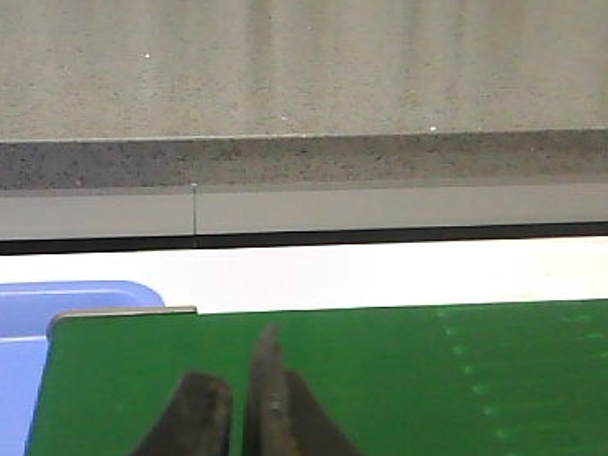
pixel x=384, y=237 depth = 639 mm
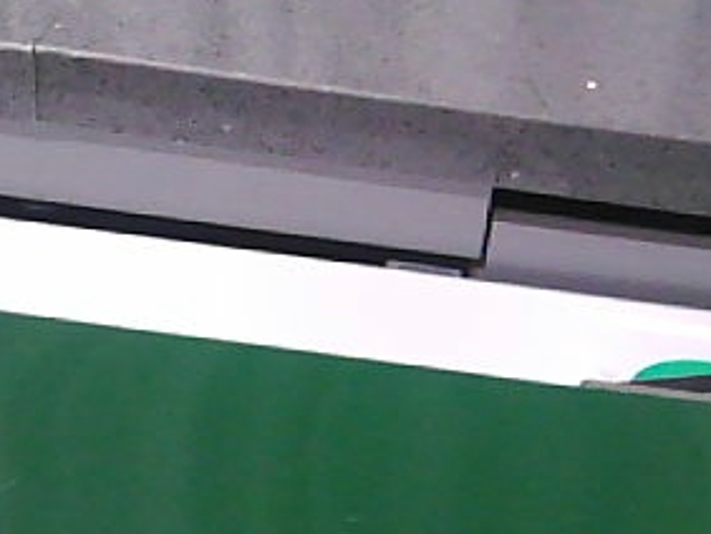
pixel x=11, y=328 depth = 429 mm
